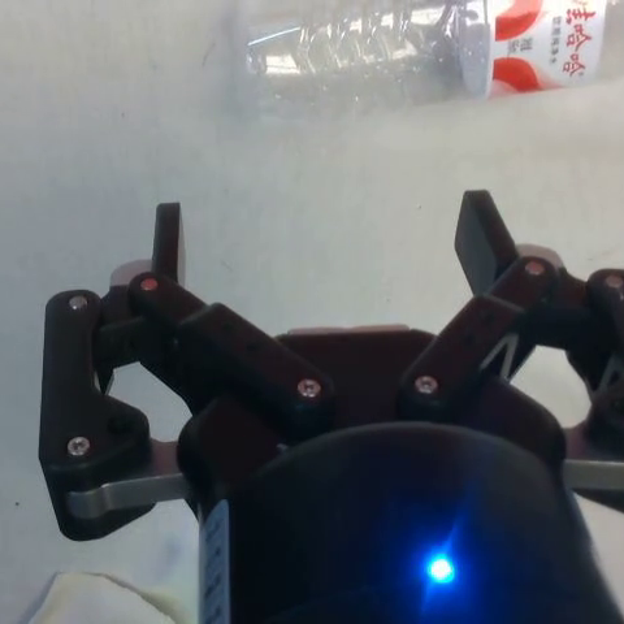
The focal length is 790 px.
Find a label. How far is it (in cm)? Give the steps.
Position in the image: (545, 46)
Edge pixels: (490, 48), (601, 48)
Size in pixels = 601 - 490 = 111 px
Actual size ~ 4.8 cm
Distance from the camera = focal length * actual size / size in pixels = 790 * 4.8 / 111 = 34.2 cm
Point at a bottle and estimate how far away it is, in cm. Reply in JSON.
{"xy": [323, 57], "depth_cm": 40.7}
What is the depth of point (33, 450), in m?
0.584
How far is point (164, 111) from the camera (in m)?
0.425
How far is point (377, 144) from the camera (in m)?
0.436
